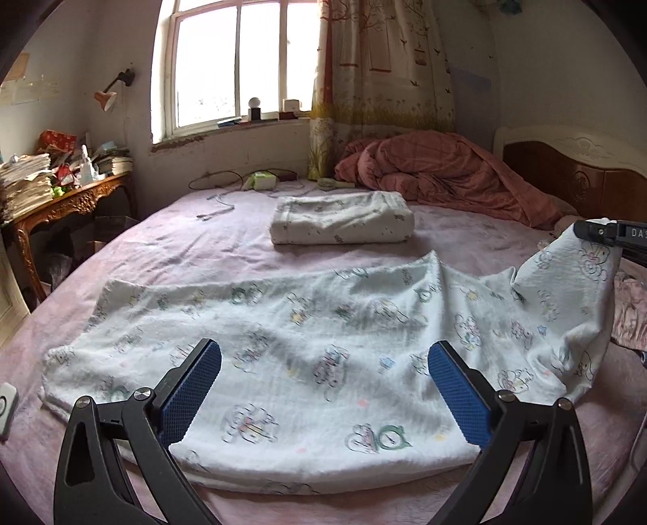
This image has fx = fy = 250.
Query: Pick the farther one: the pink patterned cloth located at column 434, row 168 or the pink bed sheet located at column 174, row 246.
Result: The pink patterned cloth
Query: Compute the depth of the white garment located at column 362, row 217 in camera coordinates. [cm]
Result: About 51.1 centimetres
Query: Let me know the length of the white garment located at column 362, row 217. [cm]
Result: About 30.3 centimetres
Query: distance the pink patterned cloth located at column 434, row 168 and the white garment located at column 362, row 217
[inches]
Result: About 24.6 inches
